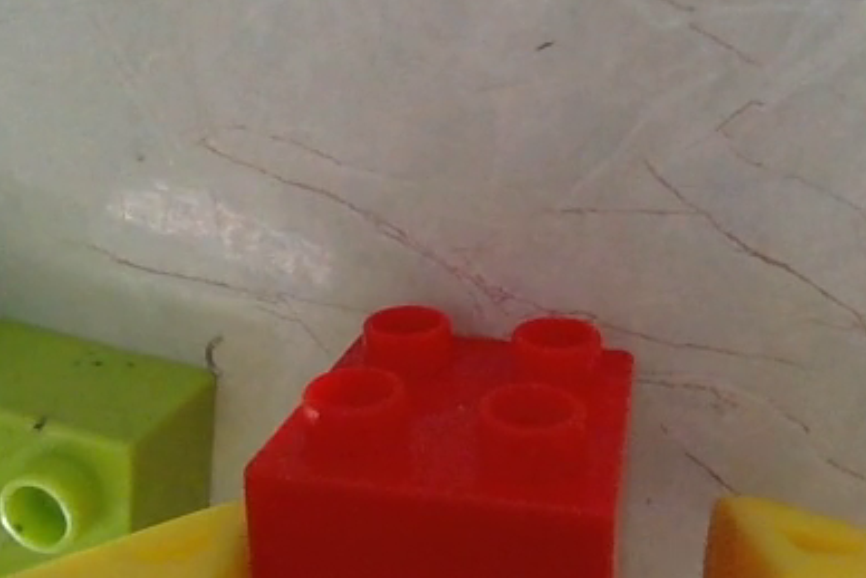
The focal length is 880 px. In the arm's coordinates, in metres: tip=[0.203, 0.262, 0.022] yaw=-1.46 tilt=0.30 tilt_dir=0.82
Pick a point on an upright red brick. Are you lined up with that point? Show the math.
Upright red brick: at (445, 547)
Where the gripper would land: (492, 545)
Error right in the image ≈ 0.000 m
Error up in the image ≈ 0.013 m
Image right, in the arm's axes = (cos(yaw), sin(yaw)) = (cos(-1.46), sin(-1.46)) = (0.111, -0.994)
Image up, in the arm's axes = (-sin(yaw), cos(yaw)) = (0.994, 0.111)
Move = error right × image right + error up × image up = 0.000 × (0.111, -0.994) + 0.013 × (0.994, 0.111) = (0.013, 0.001) m
Goal = tip + move = (0.203, 0.262) + (0.013, 0.001) = (0.216, 0.263) m
Length of the move = √(0.013² + 0.001²) = 0.013 m
Lined up (within 0.02 m)? 0.013 < 0.02, so yes
